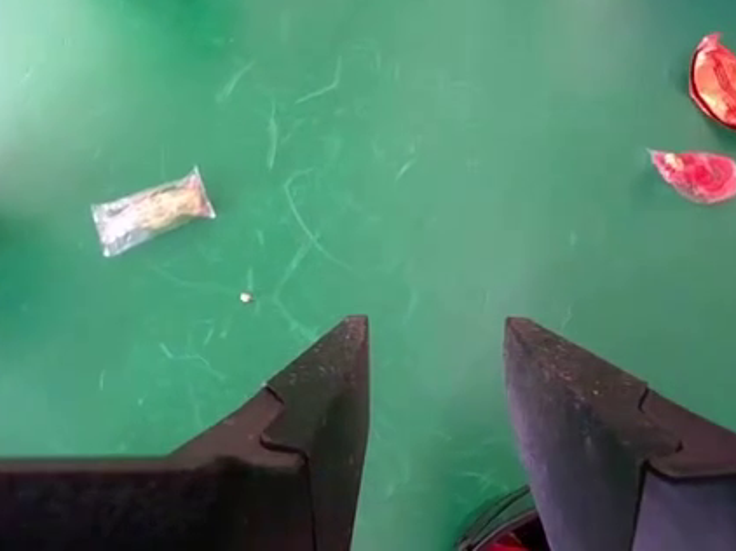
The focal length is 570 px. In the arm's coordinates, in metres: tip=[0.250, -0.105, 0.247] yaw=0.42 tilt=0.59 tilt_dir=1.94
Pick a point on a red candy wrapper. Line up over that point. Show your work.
Red candy wrapper: at (724, 88)
Going straight down, the gripper lands at: (393, 371)
Gap right in the picture ~ 0.228 m
Gap up in the picture ~ 0.187 m
Picture right, in the arm's axes = (cos(yaw), sin(yaw)) = (cos(0.42), sin(0.42)) = (0.913, 0.408)
Picture up, in the arm's axes = (-sin(yaw), cos(yaw)) = (-0.408, 0.913)
Move = gap right * picture right + gap up * picture up = 0.228 * (0.913, 0.408) + 0.187 * (-0.408, 0.913) = (0.132, 0.264) m
New position = tip + move = (0.250, -0.105) + (0.132, 0.264) = (0.382, 0.159) m
Length of the move = sqrt(0.132**2 + 0.264**2) = 0.295 m
Already lined up (within 0.02 m)? 0.295 >= 0.02, so no
